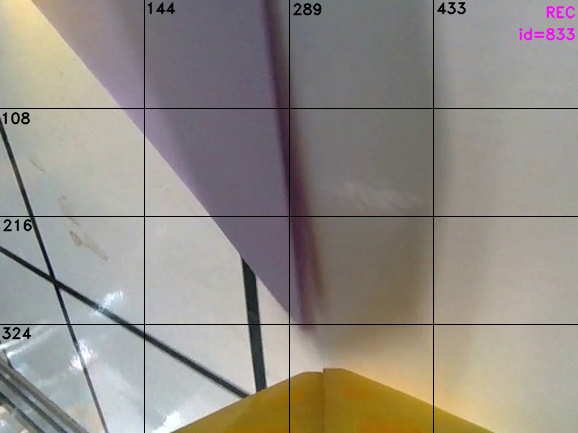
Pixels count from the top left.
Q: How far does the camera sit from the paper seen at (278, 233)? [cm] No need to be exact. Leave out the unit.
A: 9
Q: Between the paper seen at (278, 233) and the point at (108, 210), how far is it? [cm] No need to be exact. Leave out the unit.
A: 6
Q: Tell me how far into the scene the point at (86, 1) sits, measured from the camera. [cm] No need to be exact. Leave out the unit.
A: 10
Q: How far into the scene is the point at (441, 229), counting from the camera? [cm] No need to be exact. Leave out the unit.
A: 7
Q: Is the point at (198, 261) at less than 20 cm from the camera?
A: yep
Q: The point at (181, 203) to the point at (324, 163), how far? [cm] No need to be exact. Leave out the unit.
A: 4
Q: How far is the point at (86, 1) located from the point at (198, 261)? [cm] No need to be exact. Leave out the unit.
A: 6
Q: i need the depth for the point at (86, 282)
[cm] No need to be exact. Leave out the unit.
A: 15
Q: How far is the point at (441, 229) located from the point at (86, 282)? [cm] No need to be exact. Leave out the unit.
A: 13
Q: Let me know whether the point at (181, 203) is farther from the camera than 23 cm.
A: nope
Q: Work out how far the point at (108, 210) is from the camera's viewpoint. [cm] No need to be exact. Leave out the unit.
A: 13
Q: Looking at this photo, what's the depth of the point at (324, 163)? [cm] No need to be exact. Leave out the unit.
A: 7
